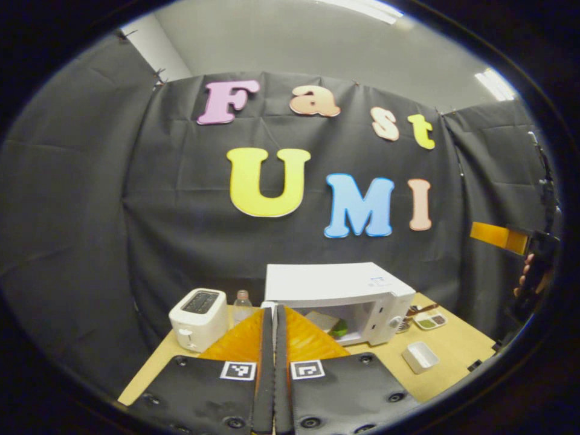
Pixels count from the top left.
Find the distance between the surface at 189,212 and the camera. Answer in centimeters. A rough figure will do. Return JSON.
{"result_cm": 72}
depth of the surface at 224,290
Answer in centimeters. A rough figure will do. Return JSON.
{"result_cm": 76}
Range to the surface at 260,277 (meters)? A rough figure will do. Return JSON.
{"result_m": 0.78}
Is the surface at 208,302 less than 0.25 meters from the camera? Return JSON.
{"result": false}
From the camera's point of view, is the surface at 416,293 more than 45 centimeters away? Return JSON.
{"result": true}
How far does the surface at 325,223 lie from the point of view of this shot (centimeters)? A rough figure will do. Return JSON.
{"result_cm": 84}
